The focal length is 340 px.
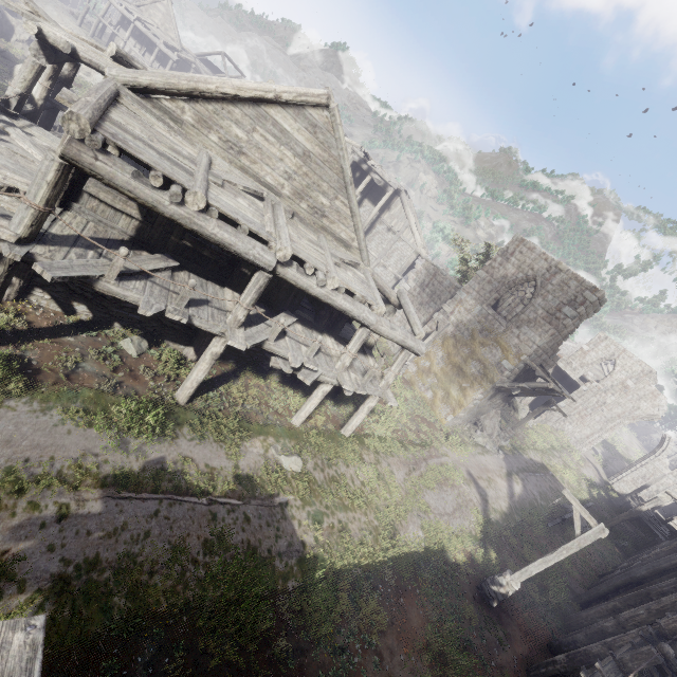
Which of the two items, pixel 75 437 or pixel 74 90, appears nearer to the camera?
pixel 75 437

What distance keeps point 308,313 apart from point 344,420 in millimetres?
5136

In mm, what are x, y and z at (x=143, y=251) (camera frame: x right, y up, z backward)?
(-5306, 2373, -9203)

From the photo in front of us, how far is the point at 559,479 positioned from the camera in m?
26.2

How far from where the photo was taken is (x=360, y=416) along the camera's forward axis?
1376 centimetres

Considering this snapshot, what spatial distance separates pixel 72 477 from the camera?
6.64 m

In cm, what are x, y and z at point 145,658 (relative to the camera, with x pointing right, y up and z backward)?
(-319, -528, -559)

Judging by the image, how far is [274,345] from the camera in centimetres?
1018

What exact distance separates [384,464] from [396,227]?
78.0 feet

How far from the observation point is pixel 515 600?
1293cm

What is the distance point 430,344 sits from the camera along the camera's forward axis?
23.1 m

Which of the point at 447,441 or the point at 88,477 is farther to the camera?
the point at 447,441

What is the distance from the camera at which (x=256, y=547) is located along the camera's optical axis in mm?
8031

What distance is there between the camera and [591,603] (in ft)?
53.1

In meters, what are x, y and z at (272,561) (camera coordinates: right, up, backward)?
(-1.53, -5.16, -7.85)

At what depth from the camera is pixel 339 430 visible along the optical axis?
569 inches

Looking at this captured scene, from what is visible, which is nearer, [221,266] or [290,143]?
[290,143]

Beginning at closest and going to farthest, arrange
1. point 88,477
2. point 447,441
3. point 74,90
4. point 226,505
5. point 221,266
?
point 88,477, point 226,505, point 221,266, point 447,441, point 74,90

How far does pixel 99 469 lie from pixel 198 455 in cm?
222

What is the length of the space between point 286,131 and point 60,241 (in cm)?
613

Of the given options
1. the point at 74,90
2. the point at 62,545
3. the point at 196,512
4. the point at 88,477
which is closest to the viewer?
the point at 62,545

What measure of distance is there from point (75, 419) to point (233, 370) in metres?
5.63

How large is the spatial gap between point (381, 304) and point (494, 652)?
37.8 ft
